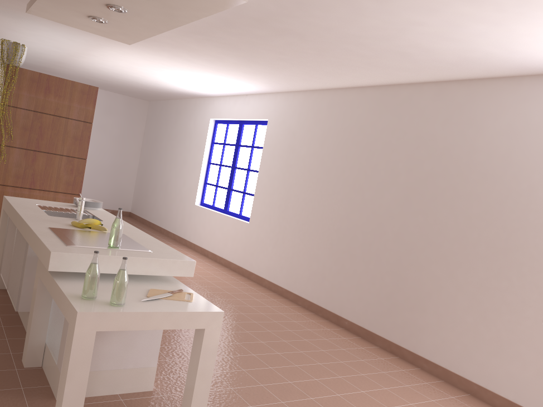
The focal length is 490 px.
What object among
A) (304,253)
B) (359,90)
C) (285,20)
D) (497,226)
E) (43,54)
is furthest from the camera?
(43,54)

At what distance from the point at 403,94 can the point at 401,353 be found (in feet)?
7.98

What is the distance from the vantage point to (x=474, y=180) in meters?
4.06

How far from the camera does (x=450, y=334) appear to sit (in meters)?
4.06

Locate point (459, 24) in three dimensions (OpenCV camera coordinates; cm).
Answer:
(115, -109, 303)

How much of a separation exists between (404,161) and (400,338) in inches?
64.3

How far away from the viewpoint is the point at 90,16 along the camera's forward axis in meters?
3.88

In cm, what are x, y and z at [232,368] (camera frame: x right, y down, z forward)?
(-28, 117, 347)

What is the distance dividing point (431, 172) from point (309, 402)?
7.59 feet

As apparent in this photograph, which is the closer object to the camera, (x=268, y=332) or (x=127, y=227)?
(x=127, y=227)

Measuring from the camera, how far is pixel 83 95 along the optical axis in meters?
5.32

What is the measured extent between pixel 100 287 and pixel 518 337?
9.65 feet

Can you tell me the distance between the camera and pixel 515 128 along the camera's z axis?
383cm

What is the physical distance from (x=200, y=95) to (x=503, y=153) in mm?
5403

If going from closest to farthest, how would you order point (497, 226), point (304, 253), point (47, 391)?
point (47, 391) < point (497, 226) < point (304, 253)

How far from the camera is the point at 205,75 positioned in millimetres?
6306

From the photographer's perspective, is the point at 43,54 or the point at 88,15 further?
the point at 43,54

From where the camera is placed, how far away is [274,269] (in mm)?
6140

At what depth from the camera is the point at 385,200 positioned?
4812 millimetres

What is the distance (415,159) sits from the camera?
4575mm

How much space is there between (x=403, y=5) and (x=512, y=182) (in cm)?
172

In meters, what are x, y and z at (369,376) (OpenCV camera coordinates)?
(0.76, 1.34, 3.82)

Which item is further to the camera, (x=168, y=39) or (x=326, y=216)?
(x=326, y=216)
